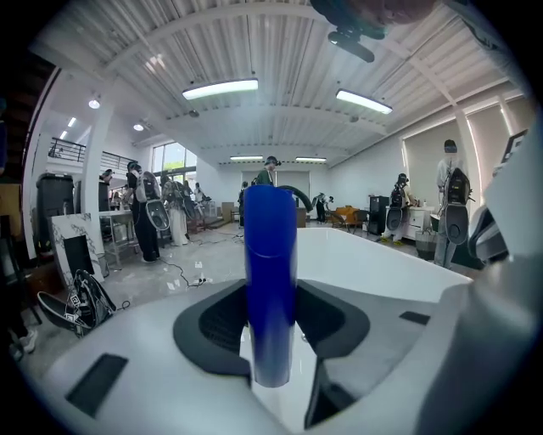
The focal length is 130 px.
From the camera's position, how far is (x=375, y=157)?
319.2 centimetres

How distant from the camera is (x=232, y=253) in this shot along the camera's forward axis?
7.086 ft

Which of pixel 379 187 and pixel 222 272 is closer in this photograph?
pixel 222 272

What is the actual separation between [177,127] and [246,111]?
189.9 cm

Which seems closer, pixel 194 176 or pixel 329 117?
pixel 329 117

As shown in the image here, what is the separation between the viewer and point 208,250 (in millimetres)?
2291

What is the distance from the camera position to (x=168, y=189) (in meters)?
2.161

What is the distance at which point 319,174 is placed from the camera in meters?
5.103

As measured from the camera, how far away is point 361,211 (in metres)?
3.137

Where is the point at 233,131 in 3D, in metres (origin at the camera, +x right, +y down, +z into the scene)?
(-1.033, -2.445, 3.189)

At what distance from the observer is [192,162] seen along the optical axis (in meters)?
4.637

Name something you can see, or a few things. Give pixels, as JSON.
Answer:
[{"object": "bottle", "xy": [270, 289]}]

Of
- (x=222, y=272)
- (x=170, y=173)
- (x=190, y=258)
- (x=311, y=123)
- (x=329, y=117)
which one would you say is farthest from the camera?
(x=170, y=173)

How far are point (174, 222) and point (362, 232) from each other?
4.999 meters

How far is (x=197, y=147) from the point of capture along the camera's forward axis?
3793 mm

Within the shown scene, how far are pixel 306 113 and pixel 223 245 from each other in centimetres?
343.2

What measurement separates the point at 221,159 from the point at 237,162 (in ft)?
1.992

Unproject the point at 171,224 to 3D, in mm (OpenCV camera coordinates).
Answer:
(-2101, 168, 2353)
